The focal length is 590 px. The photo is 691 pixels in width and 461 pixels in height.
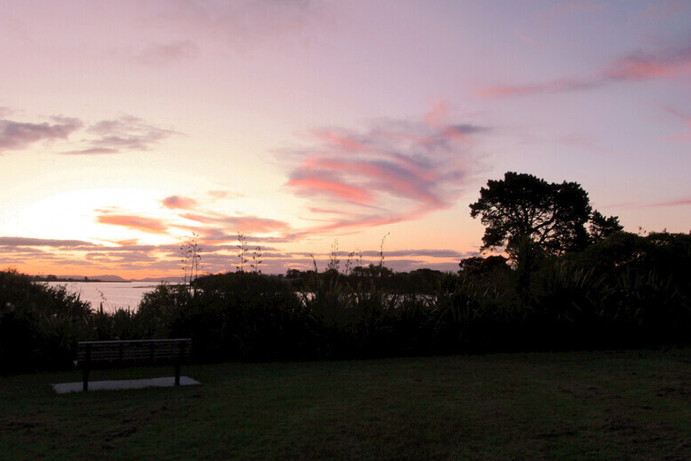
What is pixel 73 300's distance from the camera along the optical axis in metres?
12.8

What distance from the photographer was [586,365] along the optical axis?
10.1 metres

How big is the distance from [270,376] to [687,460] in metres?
6.02

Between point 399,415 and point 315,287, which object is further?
point 315,287

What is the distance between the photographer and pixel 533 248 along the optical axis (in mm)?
15460

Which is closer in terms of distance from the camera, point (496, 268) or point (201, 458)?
point (201, 458)

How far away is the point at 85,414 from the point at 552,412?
197 inches

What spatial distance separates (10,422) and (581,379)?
732 cm

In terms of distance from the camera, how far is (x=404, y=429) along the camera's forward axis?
5545mm

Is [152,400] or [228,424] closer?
[228,424]

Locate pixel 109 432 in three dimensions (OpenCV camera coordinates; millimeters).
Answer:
(-2221, 1897, 5552)

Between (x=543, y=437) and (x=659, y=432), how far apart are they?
114 cm

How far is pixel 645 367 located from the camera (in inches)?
379

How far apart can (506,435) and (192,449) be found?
279 centimetres

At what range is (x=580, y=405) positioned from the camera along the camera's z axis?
6.63 meters

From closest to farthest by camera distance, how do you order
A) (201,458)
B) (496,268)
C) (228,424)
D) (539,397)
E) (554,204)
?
(201,458) < (228,424) < (539,397) < (496,268) < (554,204)

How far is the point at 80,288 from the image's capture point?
1358cm

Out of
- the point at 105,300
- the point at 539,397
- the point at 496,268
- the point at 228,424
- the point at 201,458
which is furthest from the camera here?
the point at 496,268

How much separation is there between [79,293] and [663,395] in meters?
11.5

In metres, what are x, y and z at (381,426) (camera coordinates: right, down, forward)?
(0.35, 1.89, 5.65)

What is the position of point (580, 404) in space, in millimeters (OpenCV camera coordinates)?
(2689, 1997, 6679)

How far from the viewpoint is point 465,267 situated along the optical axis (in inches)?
1481

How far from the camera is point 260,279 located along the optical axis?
41.3 ft
